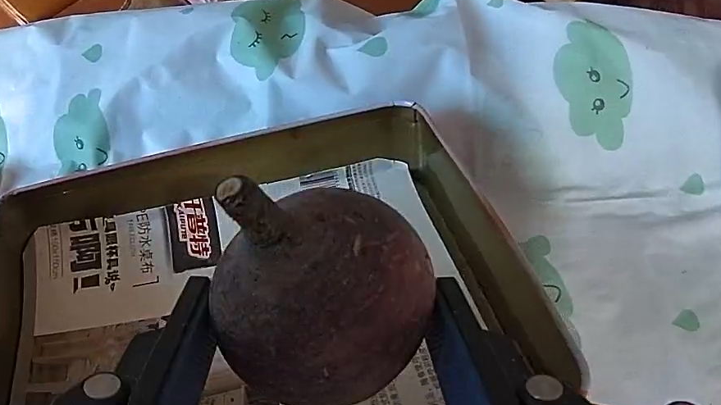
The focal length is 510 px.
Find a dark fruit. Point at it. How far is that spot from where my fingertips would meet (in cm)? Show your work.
Where the fingertips would meet: pixel (322, 298), depth ≈ 12.9 cm
Dark fruit: pixel (323, 284), depth ≈ 9.1 cm
Ahead = object depth - fingertip depth = 9.1 - 12.9 = -3.8 cm
Right of the fingertips ≈ 0.0 cm
Down from the fingertips ≈ -1.4 cm
Total distance = √(ahead² + right² + down²) = √((-3.8)² + 0.0² + (-1.4)²) = 4.0 cm
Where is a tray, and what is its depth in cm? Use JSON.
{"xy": [510, 302], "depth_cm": 15.8}
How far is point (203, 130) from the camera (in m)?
0.265
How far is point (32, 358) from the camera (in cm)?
18.1
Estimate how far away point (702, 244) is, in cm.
18.5
